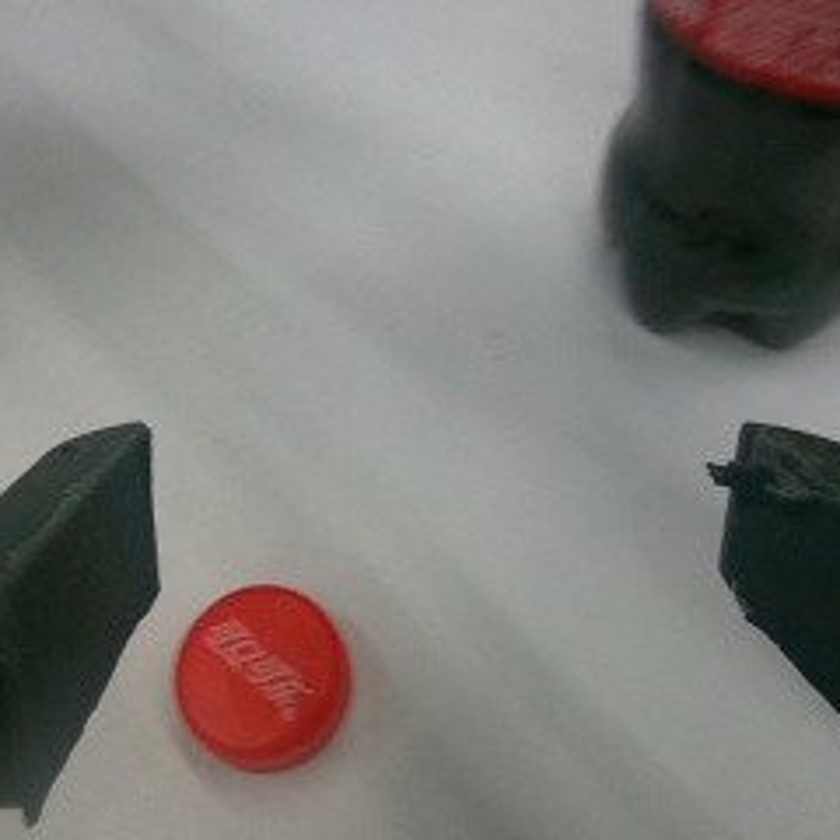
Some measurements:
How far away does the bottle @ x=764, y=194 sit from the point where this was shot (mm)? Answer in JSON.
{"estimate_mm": 130}
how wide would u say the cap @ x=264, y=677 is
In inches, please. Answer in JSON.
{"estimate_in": 1.2}
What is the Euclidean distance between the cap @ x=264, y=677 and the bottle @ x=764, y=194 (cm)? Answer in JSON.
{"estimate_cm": 11.8}
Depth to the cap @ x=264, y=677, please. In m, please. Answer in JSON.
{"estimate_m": 0.127}
